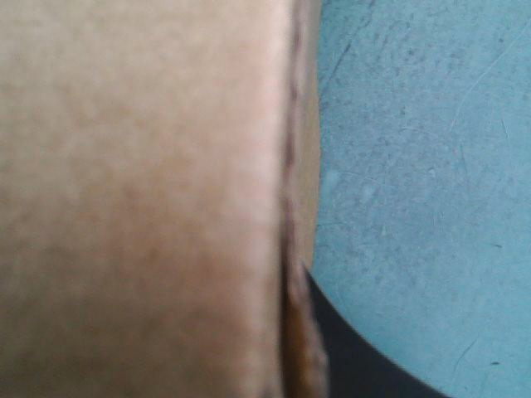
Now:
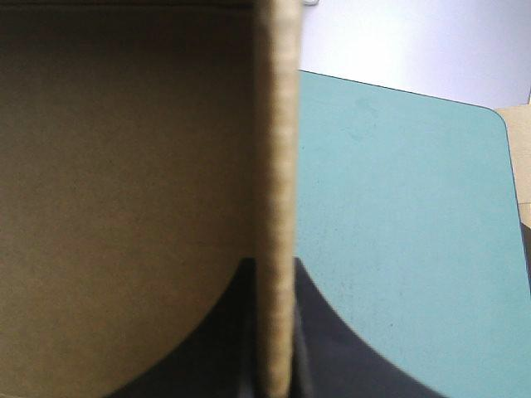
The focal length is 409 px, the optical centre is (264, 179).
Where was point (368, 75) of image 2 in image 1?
out of view
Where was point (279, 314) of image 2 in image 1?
moved
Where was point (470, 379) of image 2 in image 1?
out of view
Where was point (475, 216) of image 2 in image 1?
out of view
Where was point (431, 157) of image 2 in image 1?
out of view
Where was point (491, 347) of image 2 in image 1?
out of view
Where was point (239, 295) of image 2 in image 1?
on the gripper
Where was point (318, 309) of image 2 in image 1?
on the gripper
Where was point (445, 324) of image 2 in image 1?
out of view
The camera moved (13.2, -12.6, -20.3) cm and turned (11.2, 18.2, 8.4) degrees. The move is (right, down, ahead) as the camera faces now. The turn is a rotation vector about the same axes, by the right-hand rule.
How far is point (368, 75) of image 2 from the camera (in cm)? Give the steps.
In image 1: out of view, so can't triangulate
Depth ≈ 67.5 cm
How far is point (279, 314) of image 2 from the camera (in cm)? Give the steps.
In image 1: it moved, so can't triangulate
Depth ≈ 8.6 cm
